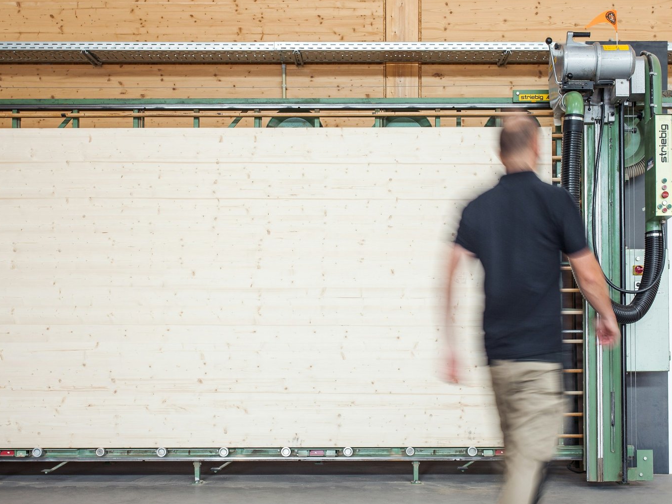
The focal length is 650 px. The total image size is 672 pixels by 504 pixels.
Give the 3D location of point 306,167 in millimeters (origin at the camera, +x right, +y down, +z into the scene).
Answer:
(-235, -668, 5216)

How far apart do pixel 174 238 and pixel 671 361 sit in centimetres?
417

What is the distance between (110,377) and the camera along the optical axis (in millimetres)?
5111

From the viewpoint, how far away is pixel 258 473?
5396 mm

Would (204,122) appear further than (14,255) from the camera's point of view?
Yes

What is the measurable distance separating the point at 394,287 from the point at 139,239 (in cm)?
205

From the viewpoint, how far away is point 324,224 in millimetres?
5180

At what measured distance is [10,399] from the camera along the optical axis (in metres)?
5.12

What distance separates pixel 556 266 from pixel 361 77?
14.3 feet

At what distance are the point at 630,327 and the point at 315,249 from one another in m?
2.50

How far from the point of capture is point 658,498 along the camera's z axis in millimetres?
4544

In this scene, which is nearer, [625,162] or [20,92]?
[625,162]

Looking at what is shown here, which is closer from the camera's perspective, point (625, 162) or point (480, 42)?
point (625, 162)

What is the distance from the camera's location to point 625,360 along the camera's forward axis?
4.83 meters

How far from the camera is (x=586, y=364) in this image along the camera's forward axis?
492cm

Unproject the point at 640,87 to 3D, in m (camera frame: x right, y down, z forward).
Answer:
(2.28, -1.23, 4.87)

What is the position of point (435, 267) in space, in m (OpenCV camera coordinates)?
(0.78, 0.12, 5.11)

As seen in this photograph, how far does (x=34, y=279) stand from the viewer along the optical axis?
5189 millimetres

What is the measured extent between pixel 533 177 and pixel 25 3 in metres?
6.05

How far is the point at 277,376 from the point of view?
16.7ft

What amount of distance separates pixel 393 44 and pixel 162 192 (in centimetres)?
259
